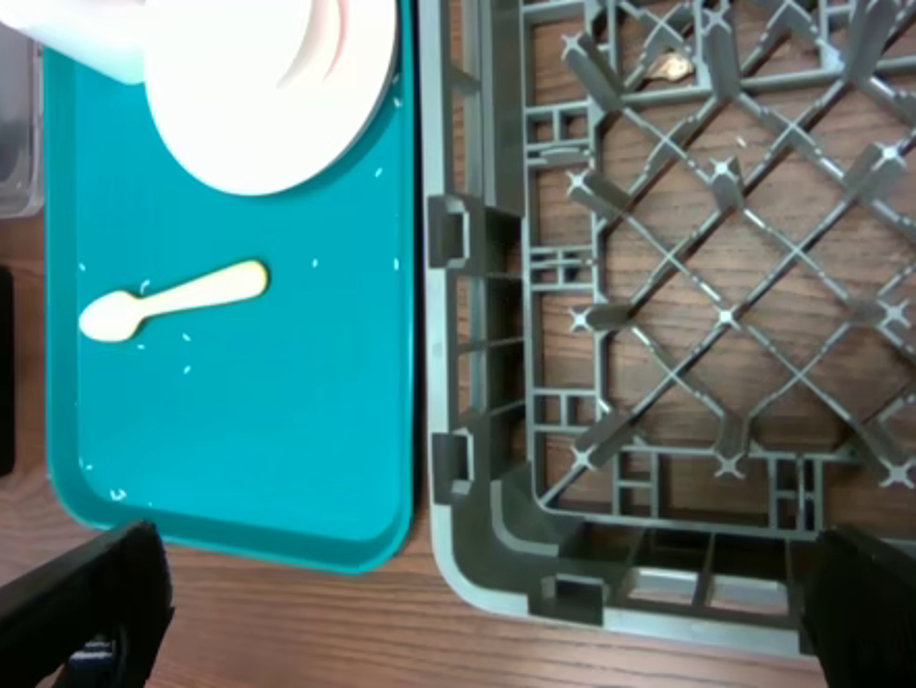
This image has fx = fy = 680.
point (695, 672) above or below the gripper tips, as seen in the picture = below
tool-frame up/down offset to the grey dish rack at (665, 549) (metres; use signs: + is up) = -0.162
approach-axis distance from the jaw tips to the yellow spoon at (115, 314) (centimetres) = 33.9
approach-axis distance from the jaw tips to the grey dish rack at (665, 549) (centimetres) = 17.0
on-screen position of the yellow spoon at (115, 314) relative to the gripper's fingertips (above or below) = above
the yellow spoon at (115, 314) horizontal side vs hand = left
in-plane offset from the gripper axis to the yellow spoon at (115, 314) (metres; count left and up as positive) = (0.254, -0.120)
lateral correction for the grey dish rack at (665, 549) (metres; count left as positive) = -0.083
